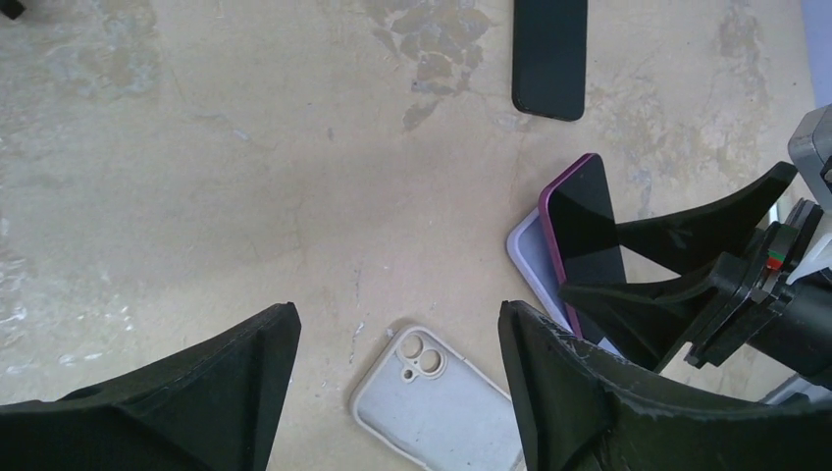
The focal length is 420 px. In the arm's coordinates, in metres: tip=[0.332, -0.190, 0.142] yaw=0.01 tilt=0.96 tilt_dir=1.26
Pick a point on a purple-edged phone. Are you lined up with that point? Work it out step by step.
Purple-edged phone: pixel (573, 205)
Where the gripper would land if lowered vertically: (323, 289)
Offset right in the image ≈ 0.160 m
Offset up in the image ≈ 0.056 m
Image right, in the arm's axes = (cos(yaw), sin(yaw)) = (cos(0.01), sin(0.01)) = (1.000, 0.010)
Image up, in the arm's axes = (-sin(yaw), cos(yaw)) = (-0.010, 1.000)
Move = offset right · image right + offset up · image up = 0.160 · (1.000, 0.010) + 0.056 · (-0.010, 1.000) = (0.159, 0.058) m
Goal = tip + move = (0.332, -0.190) + (0.159, 0.058) = (0.491, -0.132) m
Length of the move = √(0.159² + 0.058²) = 0.169 m
Lined up (within 0.02 m)? 0.169 ≥ 0.02, so no
